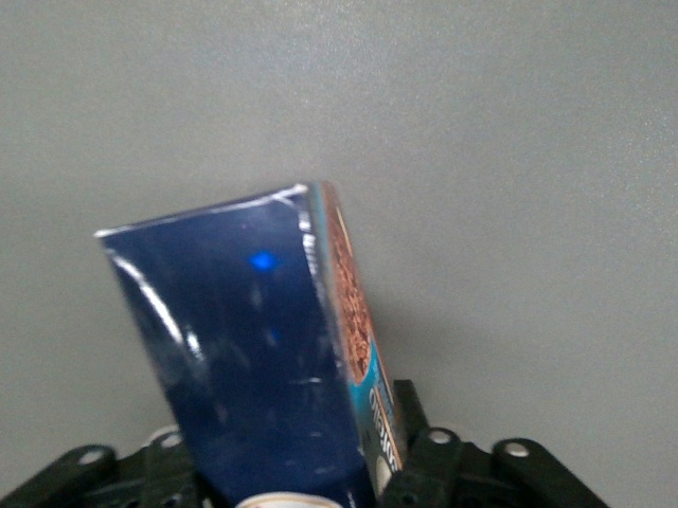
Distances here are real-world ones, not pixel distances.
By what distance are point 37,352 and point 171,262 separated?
0.473ft

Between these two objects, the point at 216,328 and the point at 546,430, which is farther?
the point at 546,430

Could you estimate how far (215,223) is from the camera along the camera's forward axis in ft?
0.269

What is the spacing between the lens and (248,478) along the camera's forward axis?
0.302ft

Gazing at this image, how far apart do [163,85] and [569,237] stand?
173 mm

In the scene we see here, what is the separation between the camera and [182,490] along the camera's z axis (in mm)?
86

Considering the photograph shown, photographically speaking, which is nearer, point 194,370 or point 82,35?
point 194,370

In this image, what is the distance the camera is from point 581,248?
0.171 m

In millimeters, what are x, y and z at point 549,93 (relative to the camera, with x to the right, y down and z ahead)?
(80, -64, 158)

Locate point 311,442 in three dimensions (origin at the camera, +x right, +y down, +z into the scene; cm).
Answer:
(-0.7, 4.1, 9.1)

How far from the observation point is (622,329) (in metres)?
0.178

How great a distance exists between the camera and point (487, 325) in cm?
17.7

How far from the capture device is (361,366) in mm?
112

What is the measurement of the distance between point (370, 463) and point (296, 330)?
0.038 metres

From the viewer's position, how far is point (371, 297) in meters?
0.173

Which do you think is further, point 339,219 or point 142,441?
point 142,441

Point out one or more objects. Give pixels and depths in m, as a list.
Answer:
- cookie box (249, 361): 0.086 m

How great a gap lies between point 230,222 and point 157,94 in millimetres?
105
